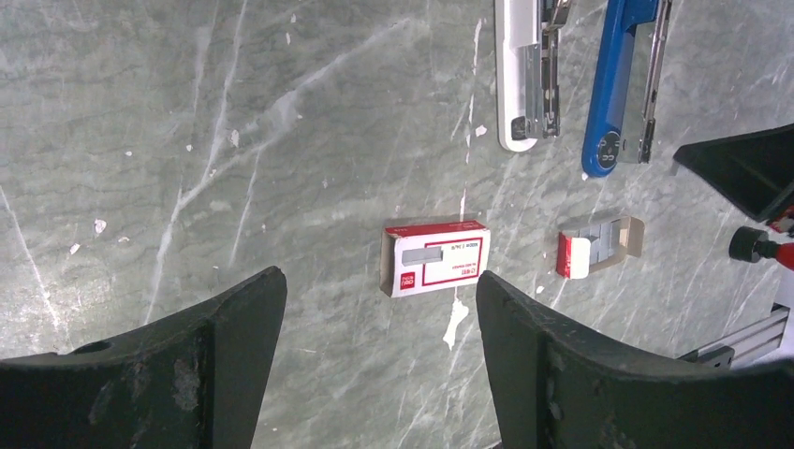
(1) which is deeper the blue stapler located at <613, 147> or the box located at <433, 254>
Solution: the blue stapler
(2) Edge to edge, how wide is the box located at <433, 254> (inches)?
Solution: 1.6 in
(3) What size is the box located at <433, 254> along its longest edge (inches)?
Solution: 2.7 in
